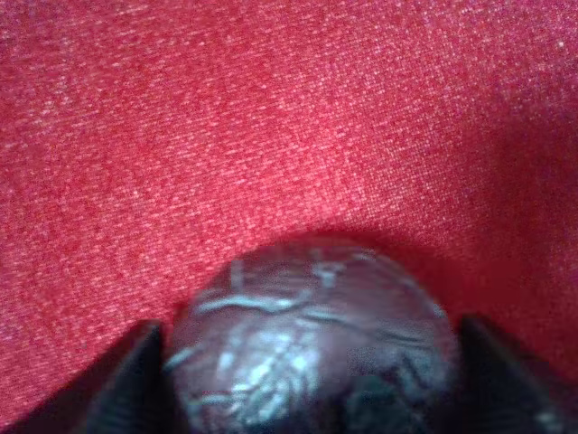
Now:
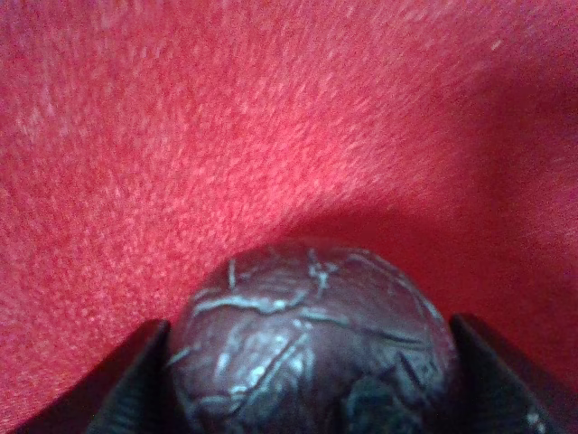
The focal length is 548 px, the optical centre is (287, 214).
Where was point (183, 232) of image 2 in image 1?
[207, 240]
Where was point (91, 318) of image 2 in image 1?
[98, 336]
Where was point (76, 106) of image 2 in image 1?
[95, 98]
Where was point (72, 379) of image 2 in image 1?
hidden
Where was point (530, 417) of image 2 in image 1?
on the gripper
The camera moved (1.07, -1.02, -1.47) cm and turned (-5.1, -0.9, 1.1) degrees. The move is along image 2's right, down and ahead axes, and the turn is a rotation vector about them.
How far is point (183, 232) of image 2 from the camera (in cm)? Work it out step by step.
Same point in image 1: (207, 240)
Lens distortion: small
Without the rotation = (207, 240) rotated by (5.1, 0.9, -1.1) degrees = (216, 193)
Disparity in y = 193 − 232 = -39 px
Pixels from centre = 193 − 214 = -21 px
Depth = (focal length × move down − pixels from centre × move ahead) ÷ disparity = (548 × (-1.02) − (-21) × (-1.47)) ÷ (-39) = (-558.96 − 30.87) ÷ (-39) = -589.83 ÷ (-39) = 15.1 cm
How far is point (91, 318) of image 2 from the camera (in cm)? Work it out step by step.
Same point in image 1: (98, 336)
Lens distortion: small
Without the rotation = (98, 336) rotated by (5.1, 0.9, -1.1) degrees = (112, 289)
Disparity in y = 289 − 318 = -29 px
Pixels from centre = 289 − 214 = 75 px
Depth = (focal length × move down − pixels from centre × move ahead) ÷ disparity = (548 × (-1.02) − 75 × (-1.47)) ÷ (-29) = (-558.96 − (-110.25)) ÷ (-29) = -448.71 ÷ (-29) = 15.5 cm
